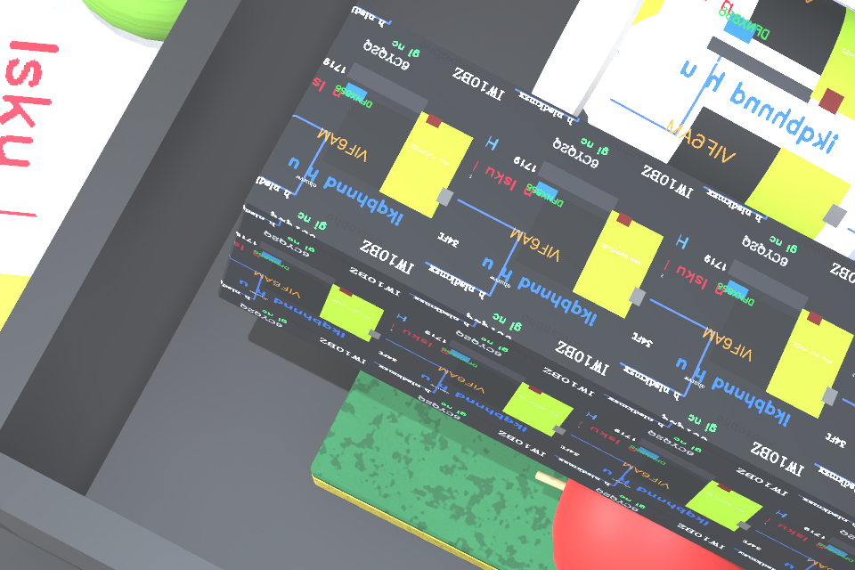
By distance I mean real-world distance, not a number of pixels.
The direct distance between the spot at pixel (755,339) and the spot at pixel (720,88) works out to 12.5cm.
The picture puts the spot at pixel (720,88) at a depth of 73.7cm.
When the spot at pixel (755,339) and the spot at pixel (549,88) are compared by distance to the camera, the closer is the spot at pixel (755,339).
